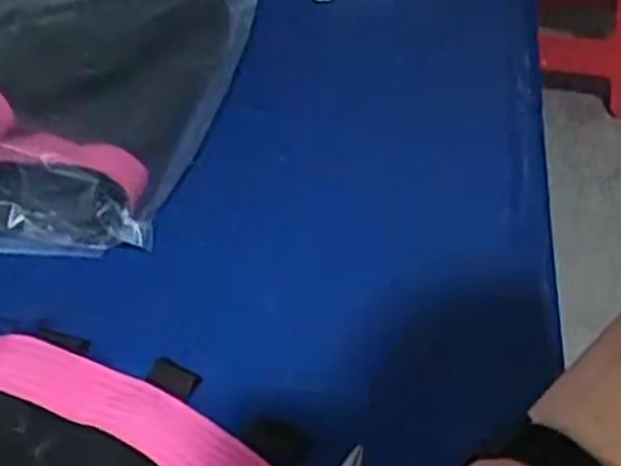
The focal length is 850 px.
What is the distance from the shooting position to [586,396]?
337 millimetres

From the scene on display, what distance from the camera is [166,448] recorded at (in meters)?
0.474

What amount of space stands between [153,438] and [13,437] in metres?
0.077

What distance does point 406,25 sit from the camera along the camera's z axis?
941mm

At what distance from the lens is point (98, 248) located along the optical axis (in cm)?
62.1

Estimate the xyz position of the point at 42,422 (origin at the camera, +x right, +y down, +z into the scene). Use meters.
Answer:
(-0.150, 0.108, 0.496)

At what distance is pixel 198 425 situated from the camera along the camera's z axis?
481mm

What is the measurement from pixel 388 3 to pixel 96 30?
35.6 cm

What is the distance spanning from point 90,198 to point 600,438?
0.394 m

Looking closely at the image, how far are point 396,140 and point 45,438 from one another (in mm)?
538

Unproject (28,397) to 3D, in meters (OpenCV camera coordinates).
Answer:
(-0.162, 0.095, 0.508)

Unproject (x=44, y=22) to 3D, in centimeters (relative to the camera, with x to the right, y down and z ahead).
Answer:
(-20.7, -16.6, 70.0)

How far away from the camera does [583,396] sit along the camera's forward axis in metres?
0.337

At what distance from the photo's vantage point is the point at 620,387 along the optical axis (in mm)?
330

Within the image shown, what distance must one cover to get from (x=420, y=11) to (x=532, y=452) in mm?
712

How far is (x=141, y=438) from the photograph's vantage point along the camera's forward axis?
0.482 metres

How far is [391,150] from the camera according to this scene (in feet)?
3.017

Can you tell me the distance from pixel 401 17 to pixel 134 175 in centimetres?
43.8
